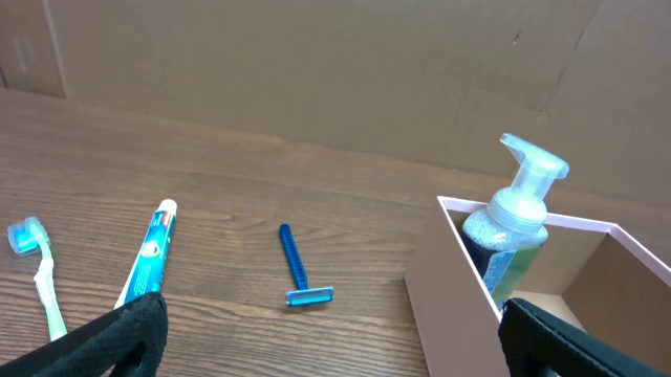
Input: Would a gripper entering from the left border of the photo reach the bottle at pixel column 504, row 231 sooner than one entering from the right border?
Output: no
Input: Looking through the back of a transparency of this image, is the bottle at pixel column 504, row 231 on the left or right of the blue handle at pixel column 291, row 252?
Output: left
